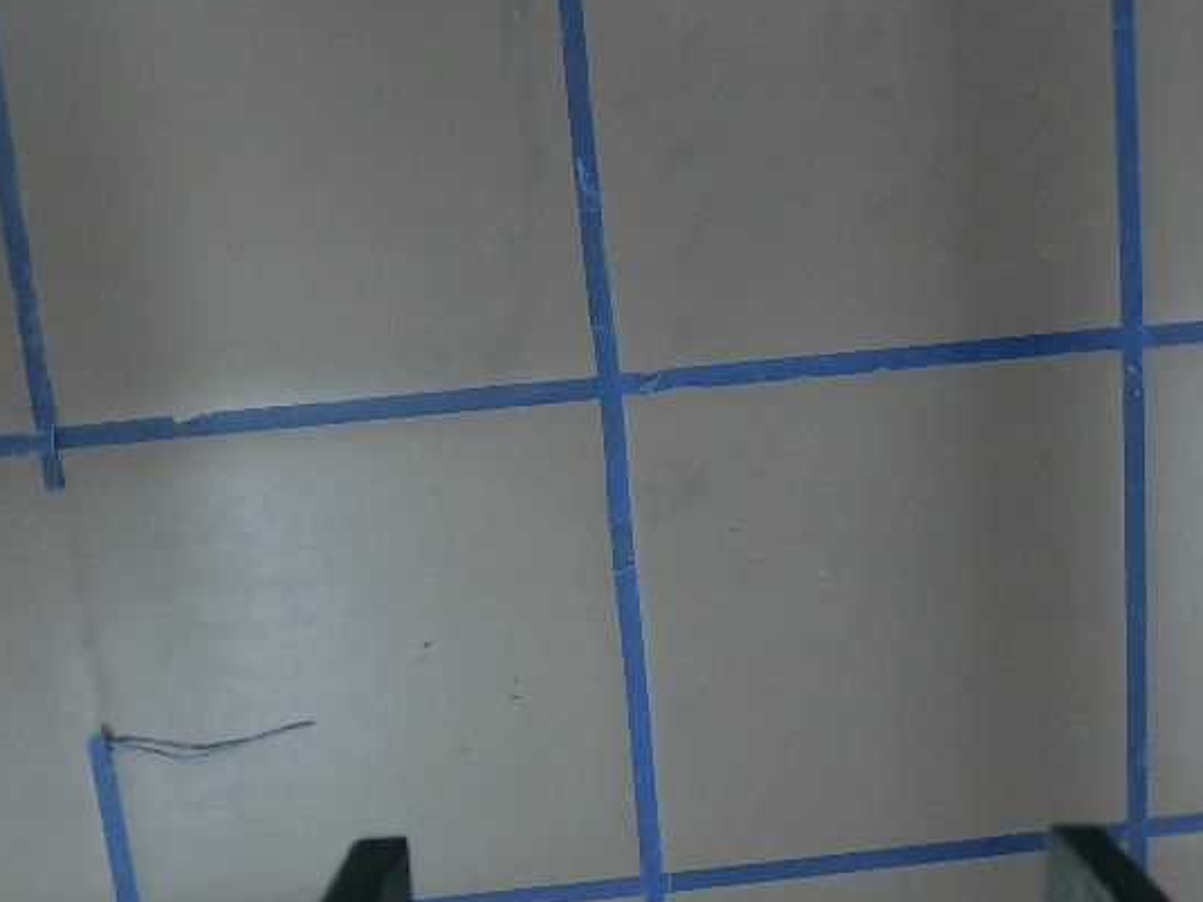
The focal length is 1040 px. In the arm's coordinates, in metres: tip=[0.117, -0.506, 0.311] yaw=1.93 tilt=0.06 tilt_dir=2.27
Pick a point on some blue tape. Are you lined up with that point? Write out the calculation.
Blue tape: pixel (3, 196)
Where the gripper would land: (638, 547)
Error right in the image ≈ -0.265 m
Error up in the image ≈ 0.161 m
Image right, in the arm's axes = (cos(yaw), sin(yaw)) = (cos(1.93), sin(1.93)) = (-0.352, 0.936)
Image up, in the arm's axes = (-sin(yaw), cos(yaw)) = (-0.936, -0.352)
Move = error right × image right + error up × image up = -0.265 × (-0.352, 0.936) + 0.161 × (-0.936, -0.352) = (-0.057, -0.305) m
Goal = tip + move = (0.117, -0.506) + (-0.057, -0.305) = (0.060, -0.811) m
Distance to move = √((-0.057)² + (-0.305)²) = 0.310 m
Lined up (within 0.02 m)? 0.310 ≥ 0.02, so no
